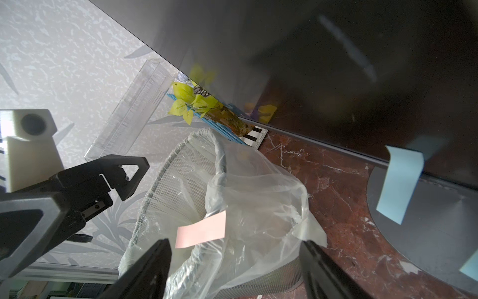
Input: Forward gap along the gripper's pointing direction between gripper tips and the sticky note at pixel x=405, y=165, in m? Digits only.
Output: 0.046
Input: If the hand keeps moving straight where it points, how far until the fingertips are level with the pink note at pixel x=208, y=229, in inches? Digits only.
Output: 1.8
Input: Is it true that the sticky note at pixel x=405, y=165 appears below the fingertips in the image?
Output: no
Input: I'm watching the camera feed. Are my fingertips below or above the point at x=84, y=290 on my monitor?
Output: above
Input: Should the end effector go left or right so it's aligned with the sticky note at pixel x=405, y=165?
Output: right
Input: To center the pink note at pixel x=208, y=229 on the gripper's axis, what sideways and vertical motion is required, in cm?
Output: left: 2.4 / down: 4.3
